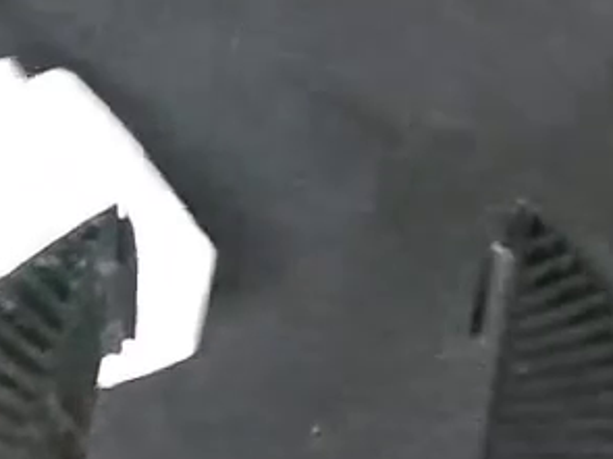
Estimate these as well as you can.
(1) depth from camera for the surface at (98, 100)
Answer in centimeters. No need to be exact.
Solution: 17 cm.
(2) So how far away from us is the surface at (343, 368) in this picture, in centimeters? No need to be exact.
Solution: 20 cm.
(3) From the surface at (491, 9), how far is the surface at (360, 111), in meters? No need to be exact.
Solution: 0.03 m.
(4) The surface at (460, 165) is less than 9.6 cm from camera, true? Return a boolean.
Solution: False
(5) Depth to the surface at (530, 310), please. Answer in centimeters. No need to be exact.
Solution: 11 cm.
